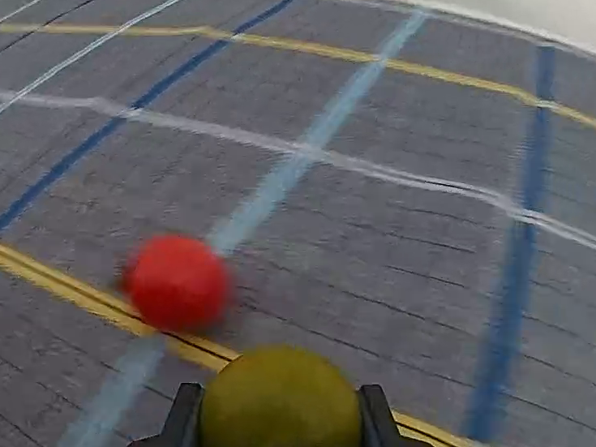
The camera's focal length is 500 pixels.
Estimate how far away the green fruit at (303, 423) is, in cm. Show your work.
True size ≈ 3.4 cm
Opposite edges: (199, 423), (360, 423)
Size in pixels = 360 − 199 = 161 px
Depth = focal length × true size ÷ size in pixels = 500 × 3.4 ÷ 161 = 10.6 cm
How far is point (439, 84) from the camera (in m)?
0.261
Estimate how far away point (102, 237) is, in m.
0.190
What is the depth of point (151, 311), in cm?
14.8
